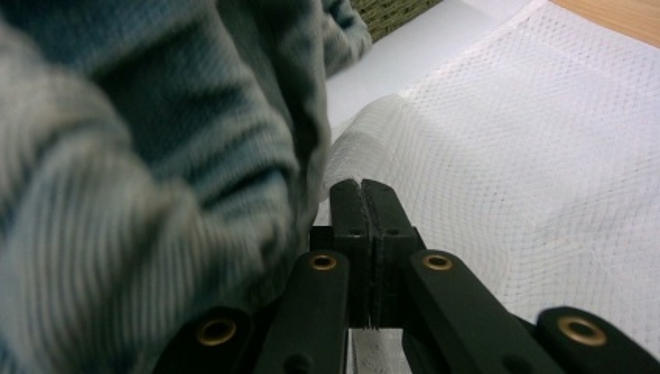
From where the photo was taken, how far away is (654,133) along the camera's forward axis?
252 millimetres

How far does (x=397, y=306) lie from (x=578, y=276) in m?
0.195

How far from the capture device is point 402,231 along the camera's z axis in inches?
3.22

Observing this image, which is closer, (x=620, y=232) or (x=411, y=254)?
(x=411, y=254)

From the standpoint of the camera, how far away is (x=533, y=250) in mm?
225

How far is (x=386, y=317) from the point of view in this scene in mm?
80

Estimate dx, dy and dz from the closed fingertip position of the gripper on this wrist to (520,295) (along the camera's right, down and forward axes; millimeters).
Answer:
(112, 62, 100)

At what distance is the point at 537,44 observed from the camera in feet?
1.047

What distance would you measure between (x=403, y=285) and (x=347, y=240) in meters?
0.016

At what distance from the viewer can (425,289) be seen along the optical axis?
0.063 m

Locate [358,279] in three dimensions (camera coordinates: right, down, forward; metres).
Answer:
(0.007, 0.022, 0.080)

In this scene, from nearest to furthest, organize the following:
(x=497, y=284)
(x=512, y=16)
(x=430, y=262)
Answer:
(x=430, y=262) < (x=497, y=284) < (x=512, y=16)

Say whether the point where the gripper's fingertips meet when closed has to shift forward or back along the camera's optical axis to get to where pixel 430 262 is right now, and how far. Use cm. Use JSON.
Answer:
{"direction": "back", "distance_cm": 4.0}

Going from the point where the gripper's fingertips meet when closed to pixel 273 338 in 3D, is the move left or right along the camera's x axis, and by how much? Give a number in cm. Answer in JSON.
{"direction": "left", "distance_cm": 1.7}

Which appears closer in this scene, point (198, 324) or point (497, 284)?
point (198, 324)

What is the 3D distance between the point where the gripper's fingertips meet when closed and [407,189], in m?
0.163

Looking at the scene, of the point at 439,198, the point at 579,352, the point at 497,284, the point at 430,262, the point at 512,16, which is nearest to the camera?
the point at 579,352

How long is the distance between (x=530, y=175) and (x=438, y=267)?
226 millimetres

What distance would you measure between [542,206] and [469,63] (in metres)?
0.159

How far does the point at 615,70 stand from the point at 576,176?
119 mm

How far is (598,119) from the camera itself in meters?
0.267

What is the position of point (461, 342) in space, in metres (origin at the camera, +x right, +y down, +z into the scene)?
(0.019, 0.023, 0.050)

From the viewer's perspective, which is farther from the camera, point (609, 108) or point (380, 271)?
point (609, 108)

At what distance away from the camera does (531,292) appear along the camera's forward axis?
212mm

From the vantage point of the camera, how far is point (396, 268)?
0.080 meters

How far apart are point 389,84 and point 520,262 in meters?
0.196

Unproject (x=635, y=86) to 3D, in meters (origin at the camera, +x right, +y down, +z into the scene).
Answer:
(0.251, -0.082, 0.275)
